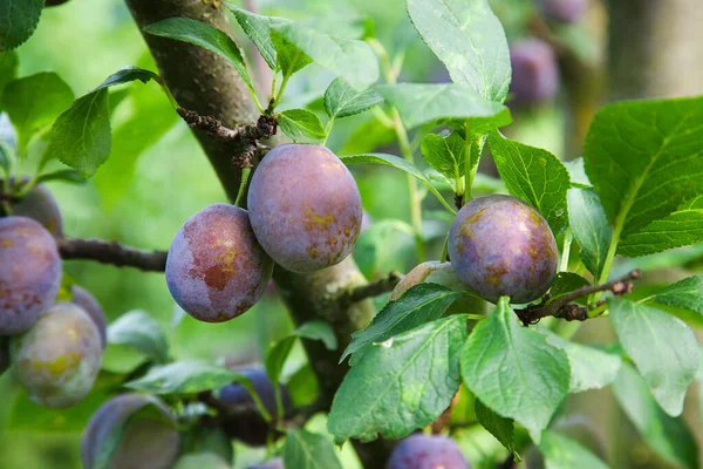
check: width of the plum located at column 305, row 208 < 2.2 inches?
yes
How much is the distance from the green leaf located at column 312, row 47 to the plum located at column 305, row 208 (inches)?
2.4
